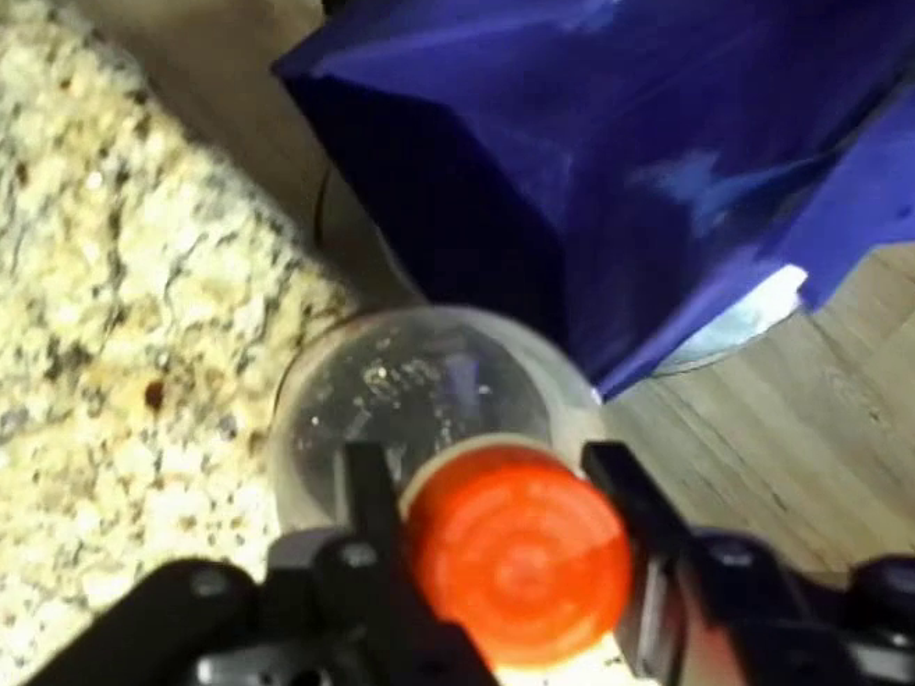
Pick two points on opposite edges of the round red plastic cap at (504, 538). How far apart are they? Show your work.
Real size ≈ 3.2 cm
Opposite edges: (437, 471), (601, 635)
Size in pixels = √((601 - 437)² + (635 - 471)²) = 232 px
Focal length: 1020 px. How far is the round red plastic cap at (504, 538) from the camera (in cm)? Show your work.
Depth = focal length · real size / size in pixels = 1020 · 3.2 / 232 = 14.1 cm
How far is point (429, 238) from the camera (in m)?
0.515
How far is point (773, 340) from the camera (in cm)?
123.3
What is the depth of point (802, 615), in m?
0.114
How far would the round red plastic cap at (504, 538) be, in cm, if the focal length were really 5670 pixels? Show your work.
Depth = focal length · real size / size in pixels = 5670 · 3.2 / 232 = 78.2 cm
